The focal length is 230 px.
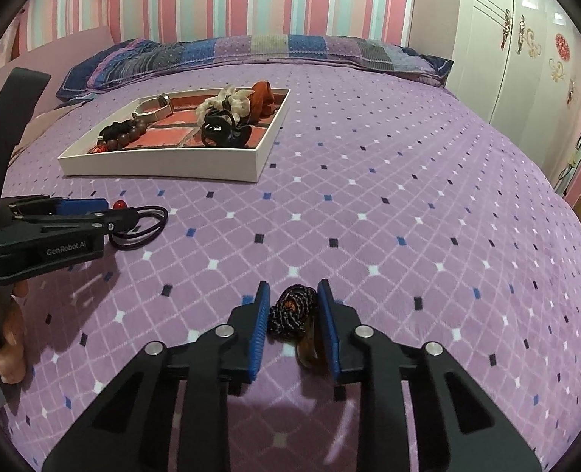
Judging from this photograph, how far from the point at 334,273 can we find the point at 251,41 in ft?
3.58

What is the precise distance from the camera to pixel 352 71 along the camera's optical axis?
73.1 centimetres

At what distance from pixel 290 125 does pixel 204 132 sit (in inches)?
5.17

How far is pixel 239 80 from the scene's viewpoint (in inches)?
20.45

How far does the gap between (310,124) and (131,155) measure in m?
0.24

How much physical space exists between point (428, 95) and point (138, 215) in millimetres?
941

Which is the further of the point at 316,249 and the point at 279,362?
the point at 316,249

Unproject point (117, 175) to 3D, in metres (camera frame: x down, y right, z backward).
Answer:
(-0.073, -0.214, -0.224)

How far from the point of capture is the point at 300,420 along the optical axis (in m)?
0.09

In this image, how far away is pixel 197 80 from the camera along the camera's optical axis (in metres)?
0.56

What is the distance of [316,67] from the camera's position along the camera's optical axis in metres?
0.76

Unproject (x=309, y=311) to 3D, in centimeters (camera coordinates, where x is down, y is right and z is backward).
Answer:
(4.0, 1.0, -12.0)

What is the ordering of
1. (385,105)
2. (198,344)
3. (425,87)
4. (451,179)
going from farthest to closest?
(425,87), (385,105), (451,179), (198,344)

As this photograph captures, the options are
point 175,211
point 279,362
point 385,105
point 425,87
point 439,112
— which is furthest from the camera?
point 425,87

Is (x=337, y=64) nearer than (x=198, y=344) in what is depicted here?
No

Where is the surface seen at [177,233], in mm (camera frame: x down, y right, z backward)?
(-2, -88, -168)

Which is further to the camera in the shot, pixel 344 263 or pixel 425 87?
pixel 425 87

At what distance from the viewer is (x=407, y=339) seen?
115mm

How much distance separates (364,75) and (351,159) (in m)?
0.72

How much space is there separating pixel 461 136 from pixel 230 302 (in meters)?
0.51

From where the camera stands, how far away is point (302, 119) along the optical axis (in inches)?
12.96

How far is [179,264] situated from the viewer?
0.484 feet

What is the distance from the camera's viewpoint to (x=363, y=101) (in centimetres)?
42.3
